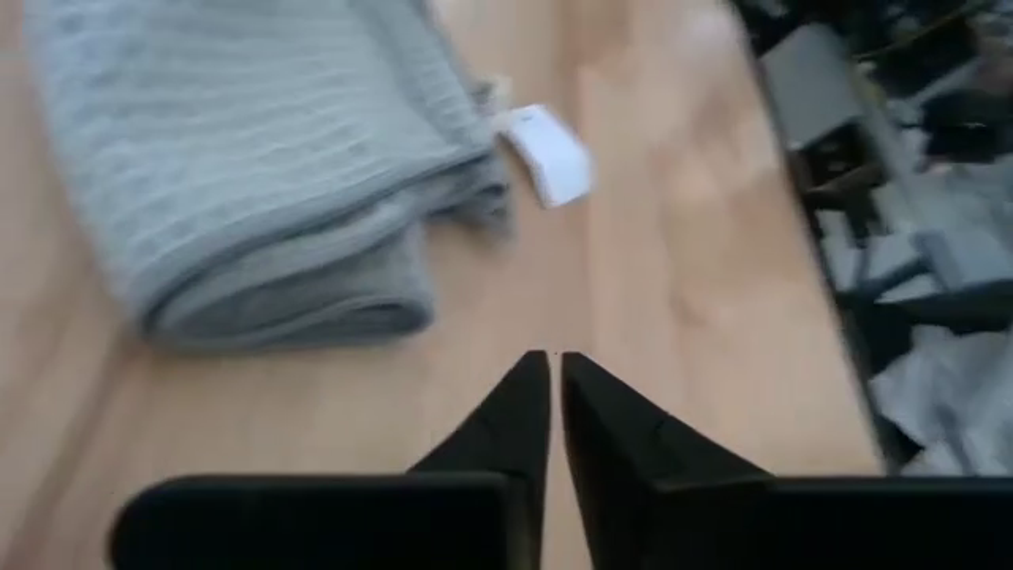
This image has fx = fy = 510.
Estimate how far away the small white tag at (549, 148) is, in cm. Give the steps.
True span ≈ 4.7 cm
Opposite edges: (525, 106), (577, 197)
Span in the image = √((577 - 525)² + (197 - 106)²) = 105 px
Depth = focal length · true span / span in the image = 510 · 4.7 / 105 = 22.8 cm
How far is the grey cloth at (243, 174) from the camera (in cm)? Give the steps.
True span ≈ 11.4 cm
Opposite edges: (64, 174), (504, 174)
Span in the image = 504 - 64 = 440 px
Depth = focal length · true span / span in the image = 510 · 11.4 / 440 = 13.2 cm
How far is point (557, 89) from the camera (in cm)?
25.5
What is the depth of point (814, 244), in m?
0.34
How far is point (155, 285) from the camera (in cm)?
9.9
